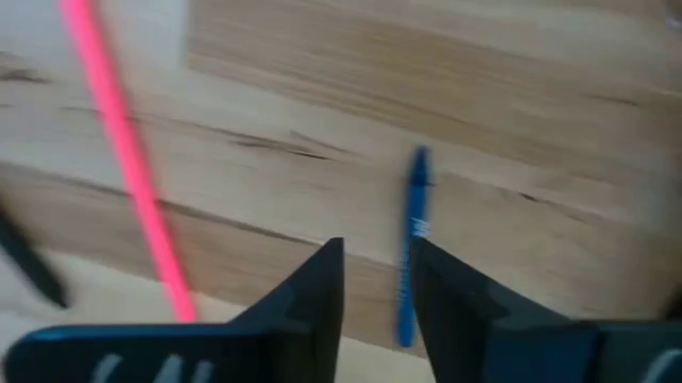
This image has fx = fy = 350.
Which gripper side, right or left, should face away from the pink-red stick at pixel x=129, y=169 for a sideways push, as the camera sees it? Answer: right
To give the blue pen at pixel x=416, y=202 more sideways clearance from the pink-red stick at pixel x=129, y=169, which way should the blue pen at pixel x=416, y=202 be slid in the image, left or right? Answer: right
